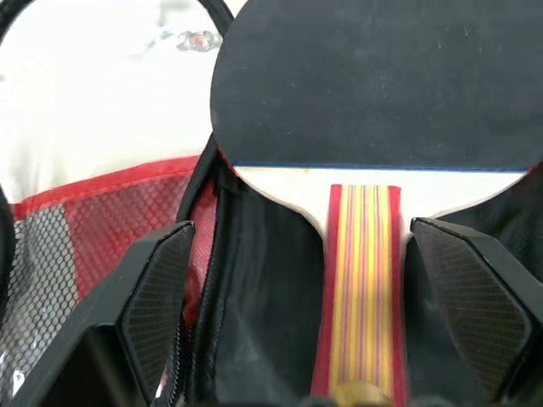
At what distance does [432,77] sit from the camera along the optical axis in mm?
134

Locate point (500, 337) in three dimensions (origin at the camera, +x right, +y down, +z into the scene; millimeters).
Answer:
(48, 27, 68)

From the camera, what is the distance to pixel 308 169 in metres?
0.131

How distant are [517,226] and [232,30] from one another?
150mm

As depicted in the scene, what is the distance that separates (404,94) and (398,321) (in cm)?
8.9

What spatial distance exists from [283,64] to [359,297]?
0.106m

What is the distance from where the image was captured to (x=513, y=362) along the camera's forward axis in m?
0.064

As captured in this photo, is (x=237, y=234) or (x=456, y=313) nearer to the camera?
(x=456, y=313)

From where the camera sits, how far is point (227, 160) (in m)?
0.144

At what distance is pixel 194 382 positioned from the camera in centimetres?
13.1

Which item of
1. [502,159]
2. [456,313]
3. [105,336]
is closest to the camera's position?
[105,336]

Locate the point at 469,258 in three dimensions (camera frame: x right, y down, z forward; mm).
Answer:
(48, 13, 77)

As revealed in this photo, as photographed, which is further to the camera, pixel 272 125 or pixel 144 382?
pixel 272 125

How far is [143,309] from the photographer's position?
69mm

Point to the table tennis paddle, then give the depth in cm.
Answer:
(378, 80), 14.0 cm

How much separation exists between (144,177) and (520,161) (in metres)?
0.162

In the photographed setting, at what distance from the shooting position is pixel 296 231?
0.148 metres

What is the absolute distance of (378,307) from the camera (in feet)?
0.340
